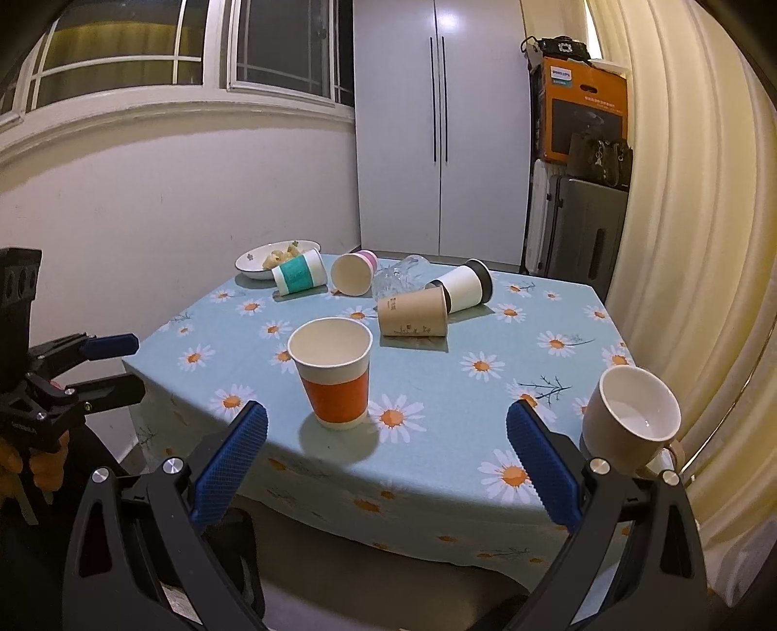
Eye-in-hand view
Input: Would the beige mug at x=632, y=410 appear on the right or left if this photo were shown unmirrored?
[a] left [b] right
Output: b
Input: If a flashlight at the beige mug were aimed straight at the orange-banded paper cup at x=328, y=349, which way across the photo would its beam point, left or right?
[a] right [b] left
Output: b
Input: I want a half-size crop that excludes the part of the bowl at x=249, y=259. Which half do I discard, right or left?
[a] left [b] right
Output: a
